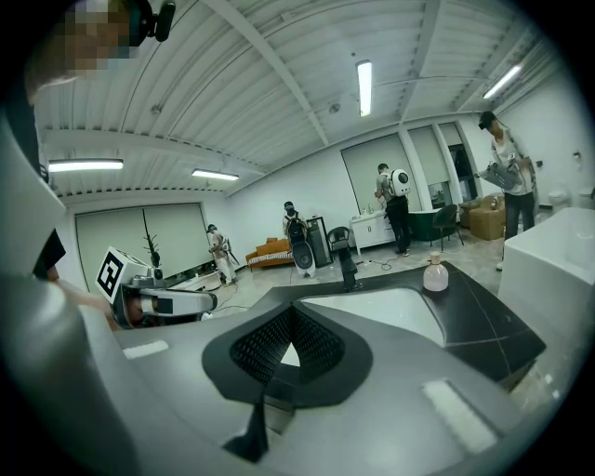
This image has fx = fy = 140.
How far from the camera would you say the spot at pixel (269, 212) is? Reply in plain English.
It's roughly 4.17 m from the lens.
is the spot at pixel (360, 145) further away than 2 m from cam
yes
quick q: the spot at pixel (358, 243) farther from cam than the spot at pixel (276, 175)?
no
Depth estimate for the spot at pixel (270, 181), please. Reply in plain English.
Maybe 3.99 m.
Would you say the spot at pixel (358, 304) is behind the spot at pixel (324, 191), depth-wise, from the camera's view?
no
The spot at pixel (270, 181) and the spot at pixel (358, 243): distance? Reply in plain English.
Looks like 2.96 m.
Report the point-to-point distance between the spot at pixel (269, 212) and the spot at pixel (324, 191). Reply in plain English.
About 1.76 m apart.
